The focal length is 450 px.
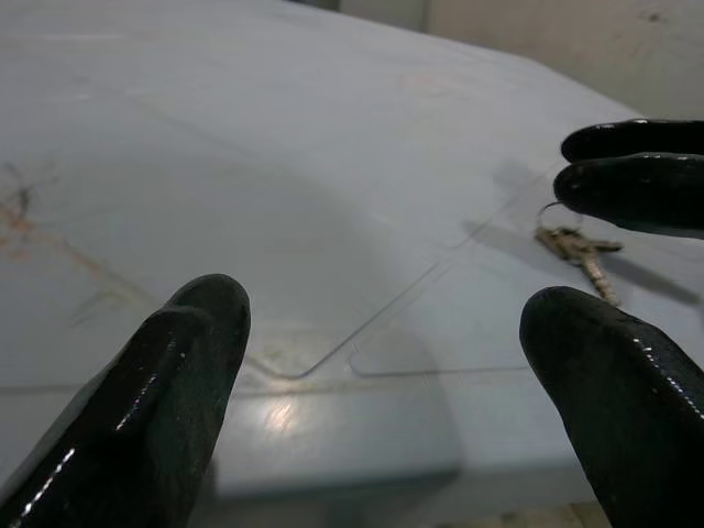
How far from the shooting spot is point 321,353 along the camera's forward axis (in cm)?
14.3

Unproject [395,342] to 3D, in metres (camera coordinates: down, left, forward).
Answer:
(0.026, -0.014, 0.155)

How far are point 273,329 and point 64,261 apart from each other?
0.075 meters

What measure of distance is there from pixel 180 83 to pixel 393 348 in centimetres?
25.6

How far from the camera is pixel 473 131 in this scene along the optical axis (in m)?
0.380

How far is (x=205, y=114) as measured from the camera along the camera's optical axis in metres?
0.273

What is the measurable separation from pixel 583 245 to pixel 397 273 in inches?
4.66

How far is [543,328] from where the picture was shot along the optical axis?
0.095 meters

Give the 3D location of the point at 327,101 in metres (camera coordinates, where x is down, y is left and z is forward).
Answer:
(-0.130, 0.023, 0.351)

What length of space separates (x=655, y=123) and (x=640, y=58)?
0.822 meters

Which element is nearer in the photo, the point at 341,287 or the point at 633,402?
the point at 633,402

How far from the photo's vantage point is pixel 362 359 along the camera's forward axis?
0.146 metres

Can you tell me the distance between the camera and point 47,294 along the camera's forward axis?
0.448 ft

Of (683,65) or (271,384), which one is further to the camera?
(683,65)

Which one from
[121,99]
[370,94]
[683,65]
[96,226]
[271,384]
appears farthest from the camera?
[683,65]

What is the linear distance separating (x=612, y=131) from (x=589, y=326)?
0.183 m

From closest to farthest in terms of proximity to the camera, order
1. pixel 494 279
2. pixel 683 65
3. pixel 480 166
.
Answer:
pixel 494 279
pixel 480 166
pixel 683 65

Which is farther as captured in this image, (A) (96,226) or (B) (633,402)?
(A) (96,226)

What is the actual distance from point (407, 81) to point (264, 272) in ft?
1.226

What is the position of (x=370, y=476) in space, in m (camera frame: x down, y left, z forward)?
(0.055, -0.004, 0.118)

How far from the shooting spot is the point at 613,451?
0.072 m

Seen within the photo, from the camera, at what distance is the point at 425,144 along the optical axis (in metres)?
0.325

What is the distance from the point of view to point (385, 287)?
7.01 inches
